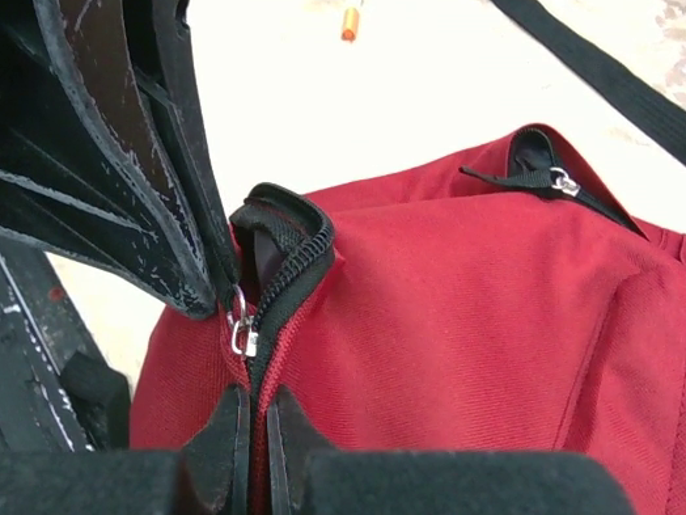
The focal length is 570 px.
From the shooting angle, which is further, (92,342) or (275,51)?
(275,51)

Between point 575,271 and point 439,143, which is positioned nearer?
point 575,271

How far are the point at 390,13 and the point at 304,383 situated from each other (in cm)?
37.9

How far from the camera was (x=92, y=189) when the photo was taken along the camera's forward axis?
0.132 meters

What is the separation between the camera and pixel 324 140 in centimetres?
41.8

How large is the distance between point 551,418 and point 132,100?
19.9 centimetres

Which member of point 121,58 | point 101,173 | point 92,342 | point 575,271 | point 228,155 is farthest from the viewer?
point 228,155

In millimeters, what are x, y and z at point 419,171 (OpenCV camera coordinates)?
(45, -52, 351)

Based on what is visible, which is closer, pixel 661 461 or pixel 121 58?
pixel 121 58

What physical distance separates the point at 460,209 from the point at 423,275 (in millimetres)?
51

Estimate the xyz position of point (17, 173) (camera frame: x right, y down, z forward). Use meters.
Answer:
(-0.076, -0.019, 0.123)

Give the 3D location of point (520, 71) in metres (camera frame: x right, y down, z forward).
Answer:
(0.134, -0.143, 0.455)

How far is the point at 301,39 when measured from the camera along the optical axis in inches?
18.65

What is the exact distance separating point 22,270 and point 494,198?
0.299 metres

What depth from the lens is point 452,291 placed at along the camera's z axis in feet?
0.823

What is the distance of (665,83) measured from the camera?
449mm

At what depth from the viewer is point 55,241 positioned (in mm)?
143

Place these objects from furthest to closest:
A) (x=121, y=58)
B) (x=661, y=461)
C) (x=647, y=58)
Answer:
(x=647, y=58) > (x=661, y=461) > (x=121, y=58)

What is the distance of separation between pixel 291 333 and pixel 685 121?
0.395 metres

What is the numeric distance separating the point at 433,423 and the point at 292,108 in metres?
0.286

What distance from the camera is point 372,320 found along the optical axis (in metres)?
0.236

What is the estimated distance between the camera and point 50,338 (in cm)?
33.4

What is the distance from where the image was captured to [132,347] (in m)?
0.334
